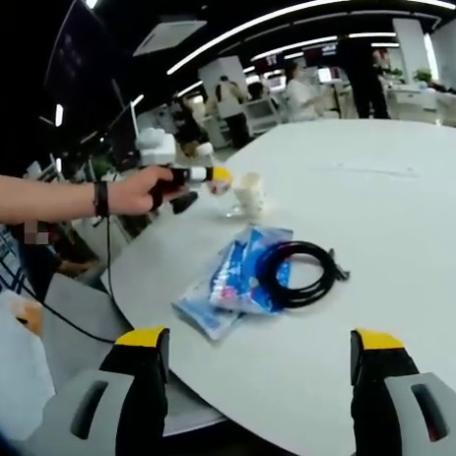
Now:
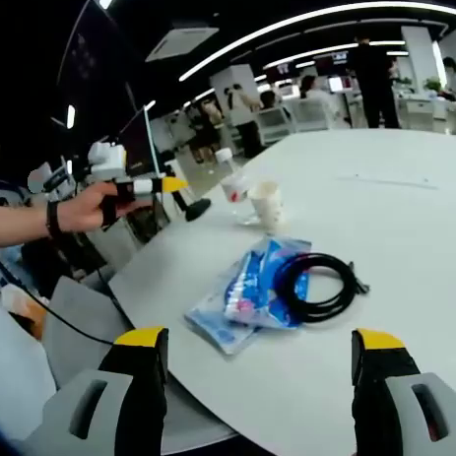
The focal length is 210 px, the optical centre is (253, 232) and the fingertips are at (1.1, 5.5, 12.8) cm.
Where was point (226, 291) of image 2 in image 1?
[211, 279]
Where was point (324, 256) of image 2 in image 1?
[305, 244]
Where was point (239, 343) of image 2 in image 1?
[224, 328]
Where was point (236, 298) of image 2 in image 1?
[221, 286]
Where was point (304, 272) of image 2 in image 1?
[286, 259]
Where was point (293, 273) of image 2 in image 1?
[275, 261]
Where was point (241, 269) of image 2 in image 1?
[226, 258]
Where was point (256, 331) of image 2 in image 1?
[240, 317]
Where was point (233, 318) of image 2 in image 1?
[218, 305]
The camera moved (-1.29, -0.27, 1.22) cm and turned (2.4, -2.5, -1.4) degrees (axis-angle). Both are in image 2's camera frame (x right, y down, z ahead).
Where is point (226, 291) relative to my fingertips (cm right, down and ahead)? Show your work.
Same point in image 1: (211, 279)
Lens distortion: small
Corrected for the turn = (211, 279) rotated by (-2.4, 2.5, 1.4) degrees = (219, 287)
Shift in x = 219 - 226 = -7 px, too small to triangulate
Estimated depth ≈ 33.0 cm
Right of the camera ≈ -4.5 cm
Down from the camera ≈ 9.5 cm
From the fingertips = (right, down, depth) - fingertips = (-4.5, 9.5, 33.0) - (1.1, 5.5, 12.8) = (-5.6, 4.0, 20.2) cm
Would closing now pinch that exact spot? no
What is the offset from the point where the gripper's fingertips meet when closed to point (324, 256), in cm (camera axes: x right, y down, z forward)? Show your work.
Same point in image 1: (305, 244)
Lens distortion: small
Corrected for the turn = (305, 244) rotated by (-2.4, 2.5, 1.4) degrees = (315, 254)
Shift in x = 315 - 324 = -9 px, too small to triangulate
Estimated depth ≈ 29.5 cm
Right of the camera ≈ 10.4 cm
Down from the camera ≈ 3.5 cm
From the fingertips = (right, down, depth) - fingertips = (10.4, 3.5, 29.5) - (1.1, 5.5, 12.8) = (9.3, -2.0, 16.7) cm
Would closing now pinch that exact spot? no
